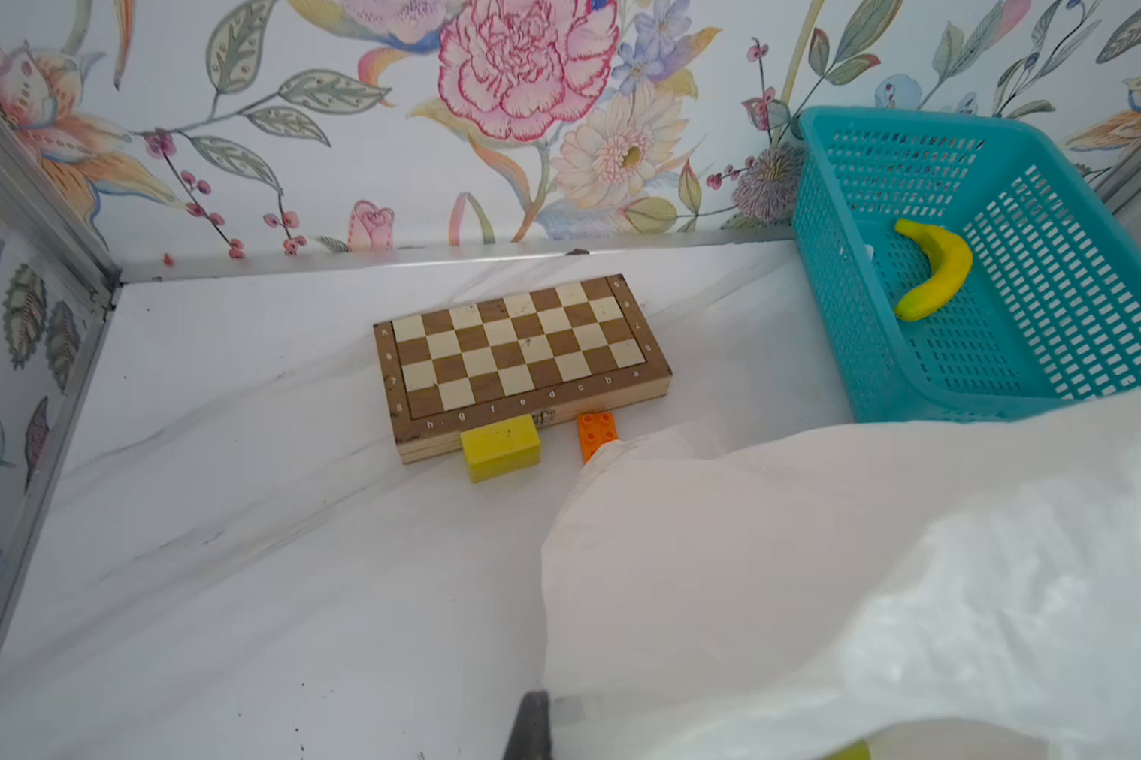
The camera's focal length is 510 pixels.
> can you tell me if the orange studded block at (598, 425) is down or up from the banana at (944, 247) in the picture?
Down.
> Would the banana at (944, 247) need to be nudged right or left to be horizontally centred in the image?
Left.
> The banana at (944, 247) doesn't move. Which way, right or left, does the chessboard at (553, 357) need to travel in the image to reach it?
Right.
> Seen from the wrist camera, is moving the basket at (1064, 322) toward the orange studded block at (598, 425) a move to the right or to the left?
Left.
